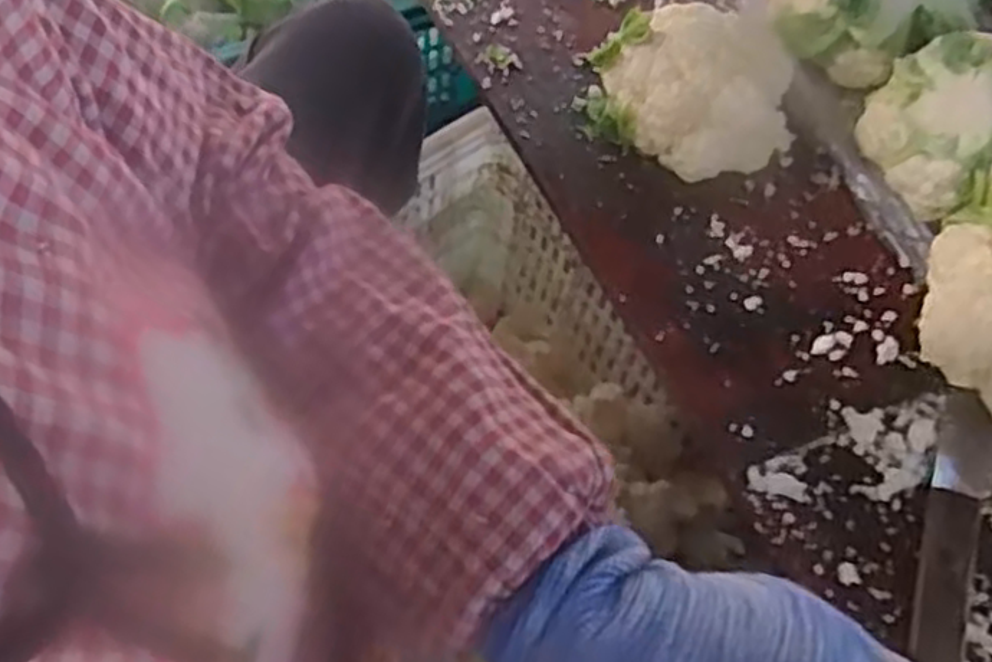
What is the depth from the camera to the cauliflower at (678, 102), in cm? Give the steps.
Opposite edges: (591, 66), (793, 66)
True size parallel to the image plane ≈ 13.6 cm
Size in pixels = 793 − 591 = 202 px
Focal length ≈ 920 px
Distance from the camera = focal length × true size / size in pixels = 920 × 13.6 / 202 = 61.9 cm
